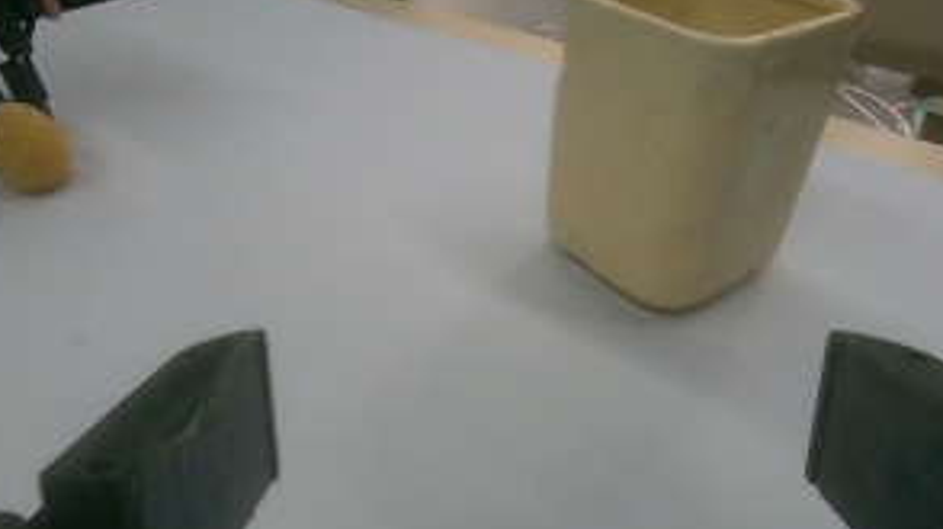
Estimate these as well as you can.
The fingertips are 100 mm off the work surface.
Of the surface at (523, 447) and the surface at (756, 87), the surface at (523, 447) is lower.
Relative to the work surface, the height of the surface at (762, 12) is 97 mm.
